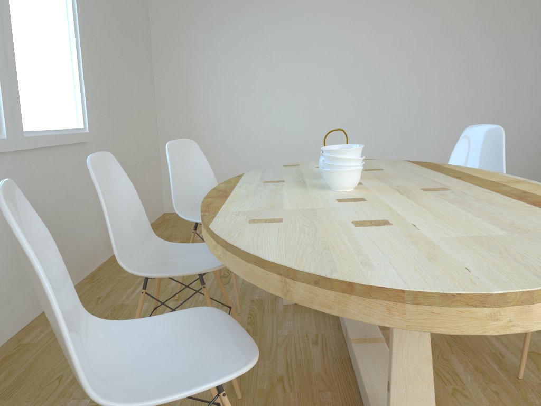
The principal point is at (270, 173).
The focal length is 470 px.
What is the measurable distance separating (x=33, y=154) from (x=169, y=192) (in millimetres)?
2686

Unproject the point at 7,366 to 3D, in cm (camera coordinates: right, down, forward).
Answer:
(-113, 82, 200)

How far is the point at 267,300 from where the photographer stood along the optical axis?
259cm

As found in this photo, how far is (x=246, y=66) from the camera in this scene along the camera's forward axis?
16.5ft

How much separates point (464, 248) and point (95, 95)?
312 centimetres

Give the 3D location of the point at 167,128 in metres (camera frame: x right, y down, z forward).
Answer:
(-1.13, -0.50, 5.12)

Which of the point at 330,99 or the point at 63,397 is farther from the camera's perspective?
the point at 330,99

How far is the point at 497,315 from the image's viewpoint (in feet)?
2.27

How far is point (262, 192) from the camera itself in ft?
5.67

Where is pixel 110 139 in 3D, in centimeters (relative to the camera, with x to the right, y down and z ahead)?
(-127, -27, 370)

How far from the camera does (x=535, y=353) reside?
6.19ft

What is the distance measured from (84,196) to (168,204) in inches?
81.3

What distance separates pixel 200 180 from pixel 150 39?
9.00ft

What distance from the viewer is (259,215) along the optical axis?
4.32 feet

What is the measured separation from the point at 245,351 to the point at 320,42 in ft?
14.3

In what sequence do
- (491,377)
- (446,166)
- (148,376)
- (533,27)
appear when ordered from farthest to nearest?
(533,27) → (446,166) → (491,377) → (148,376)

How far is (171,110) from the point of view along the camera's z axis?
5.10 metres

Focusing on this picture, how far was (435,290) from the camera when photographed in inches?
27.8

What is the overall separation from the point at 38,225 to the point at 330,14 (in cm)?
441

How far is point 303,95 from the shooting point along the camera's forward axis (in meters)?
5.05

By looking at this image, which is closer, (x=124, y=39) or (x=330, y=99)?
(x=124, y=39)

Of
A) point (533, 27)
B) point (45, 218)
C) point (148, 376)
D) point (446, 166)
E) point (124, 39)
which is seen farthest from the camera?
point (533, 27)

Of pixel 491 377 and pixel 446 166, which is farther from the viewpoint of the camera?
pixel 446 166
